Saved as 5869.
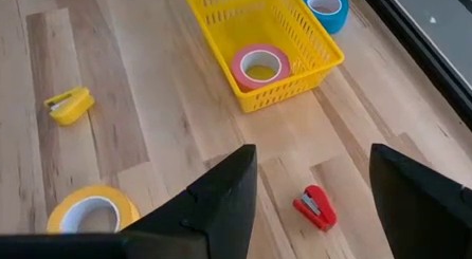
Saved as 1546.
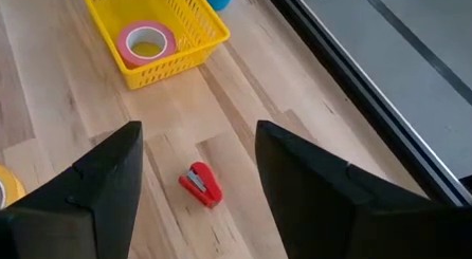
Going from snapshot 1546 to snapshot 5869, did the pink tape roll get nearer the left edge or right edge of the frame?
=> right edge
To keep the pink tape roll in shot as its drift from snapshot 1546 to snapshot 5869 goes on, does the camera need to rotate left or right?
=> right
